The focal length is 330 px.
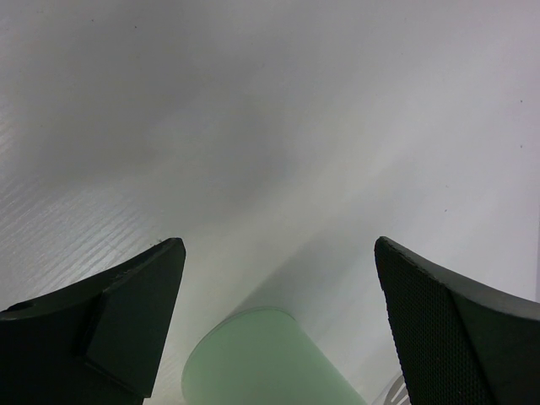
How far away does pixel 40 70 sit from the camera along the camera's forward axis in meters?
0.139

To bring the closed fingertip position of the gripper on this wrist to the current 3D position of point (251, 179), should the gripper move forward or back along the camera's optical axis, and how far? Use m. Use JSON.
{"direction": "forward", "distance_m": 0.061}

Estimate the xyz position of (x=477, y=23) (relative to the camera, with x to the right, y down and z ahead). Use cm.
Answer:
(16.4, -14.6, 26.4)

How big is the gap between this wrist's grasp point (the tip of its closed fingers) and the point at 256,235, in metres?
0.081

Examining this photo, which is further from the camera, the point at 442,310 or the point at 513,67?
the point at 513,67

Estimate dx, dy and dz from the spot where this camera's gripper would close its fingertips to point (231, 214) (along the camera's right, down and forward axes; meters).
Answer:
(-0.028, -0.012, 0.064)

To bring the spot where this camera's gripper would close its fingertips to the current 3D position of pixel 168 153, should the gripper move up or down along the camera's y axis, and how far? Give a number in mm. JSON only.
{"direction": "up", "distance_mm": 46}

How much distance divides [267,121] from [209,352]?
6.29 inches

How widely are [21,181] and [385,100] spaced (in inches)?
9.05

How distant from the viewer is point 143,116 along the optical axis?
16.5 cm

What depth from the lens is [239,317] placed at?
0.812ft

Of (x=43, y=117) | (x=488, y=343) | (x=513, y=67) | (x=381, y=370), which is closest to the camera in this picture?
(x=488, y=343)

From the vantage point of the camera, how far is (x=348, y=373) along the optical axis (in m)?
0.363

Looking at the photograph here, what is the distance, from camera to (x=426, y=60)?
0.251 metres

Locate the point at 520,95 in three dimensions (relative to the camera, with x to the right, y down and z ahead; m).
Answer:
(0.254, -0.111, 0.336)

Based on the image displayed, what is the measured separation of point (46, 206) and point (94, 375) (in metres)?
0.109

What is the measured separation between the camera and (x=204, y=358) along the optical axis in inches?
8.89

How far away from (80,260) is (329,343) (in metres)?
0.242

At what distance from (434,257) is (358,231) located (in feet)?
0.460

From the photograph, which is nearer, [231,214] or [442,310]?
[442,310]

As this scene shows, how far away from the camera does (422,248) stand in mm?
347

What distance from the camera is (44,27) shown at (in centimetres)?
13.5

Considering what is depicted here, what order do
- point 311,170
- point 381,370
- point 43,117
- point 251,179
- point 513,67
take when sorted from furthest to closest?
1. point 381,370
2. point 513,67
3. point 311,170
4. point 251,179
5. point 43,117

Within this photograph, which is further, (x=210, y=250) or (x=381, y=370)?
(x=381, y=370)

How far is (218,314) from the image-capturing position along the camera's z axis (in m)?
0.238

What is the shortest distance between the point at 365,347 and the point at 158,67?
1.117 feet

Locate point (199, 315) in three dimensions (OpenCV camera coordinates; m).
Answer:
(-0.052, 0.078, 0.230)
